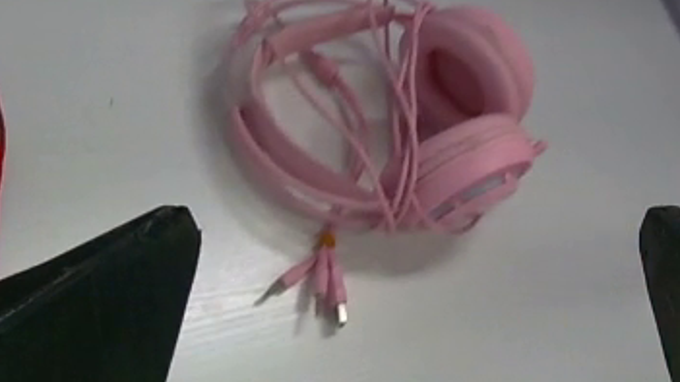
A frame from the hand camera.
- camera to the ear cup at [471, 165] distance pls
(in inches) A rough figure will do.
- 18 in.
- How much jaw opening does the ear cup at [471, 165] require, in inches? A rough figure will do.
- 3 in.
